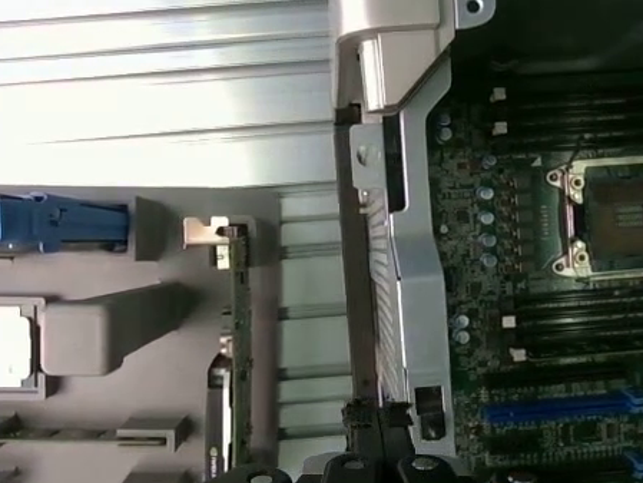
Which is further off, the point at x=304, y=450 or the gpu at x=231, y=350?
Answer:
point at x=304, y=450
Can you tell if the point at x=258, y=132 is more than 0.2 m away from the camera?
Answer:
yes
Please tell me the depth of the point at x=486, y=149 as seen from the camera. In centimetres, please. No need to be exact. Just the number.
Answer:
35
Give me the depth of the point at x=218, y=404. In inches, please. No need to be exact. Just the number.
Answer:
11
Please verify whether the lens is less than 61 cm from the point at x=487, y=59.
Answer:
yes
